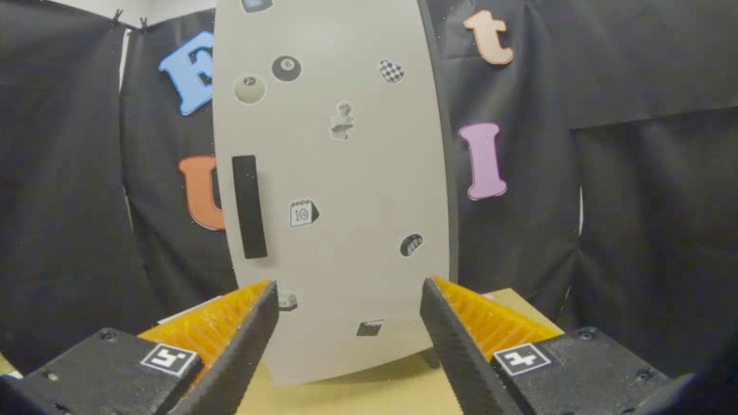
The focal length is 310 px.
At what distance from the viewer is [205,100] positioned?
36.59 inches

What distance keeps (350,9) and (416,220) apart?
0.392m

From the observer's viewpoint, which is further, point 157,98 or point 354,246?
point 157,98

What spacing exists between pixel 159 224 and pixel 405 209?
38.93 inches

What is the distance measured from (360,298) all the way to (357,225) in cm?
12.6

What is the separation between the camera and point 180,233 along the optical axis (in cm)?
99.3

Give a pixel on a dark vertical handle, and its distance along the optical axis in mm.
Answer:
(249, 207), 347 mm

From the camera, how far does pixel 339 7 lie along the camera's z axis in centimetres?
37.4

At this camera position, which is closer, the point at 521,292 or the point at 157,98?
the point at 157,98

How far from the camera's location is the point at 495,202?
111.9 centimetres

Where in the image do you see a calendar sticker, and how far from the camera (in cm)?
(304, 212), 39.0 cm

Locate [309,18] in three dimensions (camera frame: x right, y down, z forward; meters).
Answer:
(-0.081, -0.308, 0.357)

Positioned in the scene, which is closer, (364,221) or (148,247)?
(364,221)

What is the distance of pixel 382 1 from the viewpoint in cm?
40.6

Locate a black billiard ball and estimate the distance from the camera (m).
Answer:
[286, 67], 0.355 m

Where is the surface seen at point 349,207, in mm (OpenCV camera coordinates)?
(-26, 0, 418)

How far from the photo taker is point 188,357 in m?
0.071

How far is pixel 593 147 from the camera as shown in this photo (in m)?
0.953

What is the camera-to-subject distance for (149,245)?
99.9 cm

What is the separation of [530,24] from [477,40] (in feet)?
1.061
